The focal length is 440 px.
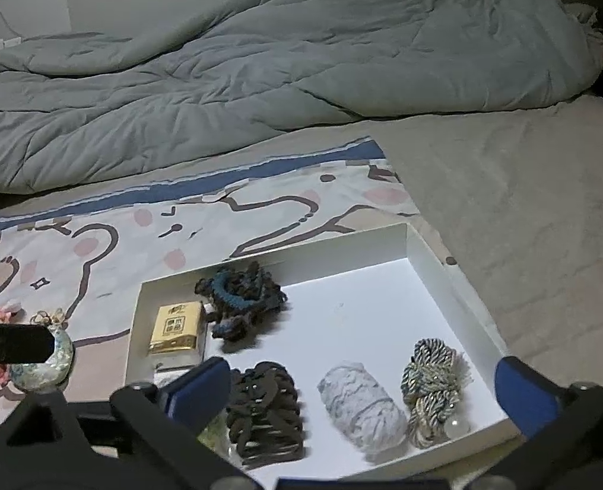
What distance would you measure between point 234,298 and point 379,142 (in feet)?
1.599

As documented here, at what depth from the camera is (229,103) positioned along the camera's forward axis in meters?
0.854

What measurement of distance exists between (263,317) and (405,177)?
35.8 centimetres

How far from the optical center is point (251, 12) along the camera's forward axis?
1053 millimetres

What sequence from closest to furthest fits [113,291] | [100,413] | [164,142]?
[100,413] → [113,291] → [164,142]

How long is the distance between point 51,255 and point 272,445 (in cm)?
48.6

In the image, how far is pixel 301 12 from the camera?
1024mm

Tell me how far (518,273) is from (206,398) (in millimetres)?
473

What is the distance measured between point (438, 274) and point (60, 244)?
560 mm

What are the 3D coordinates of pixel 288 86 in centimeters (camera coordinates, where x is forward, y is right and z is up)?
(85.7, -3.2, 32.0)

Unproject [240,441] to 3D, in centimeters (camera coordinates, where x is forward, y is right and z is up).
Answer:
(31.2, -5.0, -14.8)

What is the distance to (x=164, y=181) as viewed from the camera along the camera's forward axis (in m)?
0.778

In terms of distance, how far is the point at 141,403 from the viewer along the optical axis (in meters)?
0.080

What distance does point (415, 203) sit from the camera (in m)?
0.629

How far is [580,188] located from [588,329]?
0.311 metres

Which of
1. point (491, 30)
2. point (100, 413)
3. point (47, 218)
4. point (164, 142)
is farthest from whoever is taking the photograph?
point (491, 30)

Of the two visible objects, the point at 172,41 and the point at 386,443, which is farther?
the point at 172,41

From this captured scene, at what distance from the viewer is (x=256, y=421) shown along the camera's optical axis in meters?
0.322

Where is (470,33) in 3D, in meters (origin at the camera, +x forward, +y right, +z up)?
(0.924, 0.391, 0.517)

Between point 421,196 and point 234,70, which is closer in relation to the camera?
point 421,196

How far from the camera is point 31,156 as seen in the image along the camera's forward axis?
2.604 feet

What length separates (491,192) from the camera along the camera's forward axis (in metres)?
0.637

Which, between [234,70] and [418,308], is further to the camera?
[234,70]
